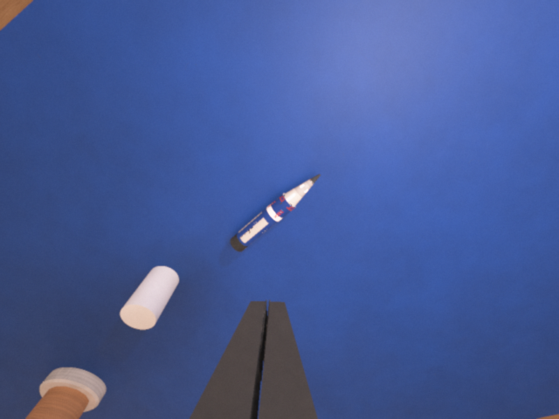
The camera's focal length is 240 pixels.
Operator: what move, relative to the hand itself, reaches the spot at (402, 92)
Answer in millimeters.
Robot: right 106; up 107; forward 137
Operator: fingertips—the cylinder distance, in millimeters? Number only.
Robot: 179
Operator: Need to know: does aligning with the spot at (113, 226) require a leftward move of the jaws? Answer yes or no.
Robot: Yes
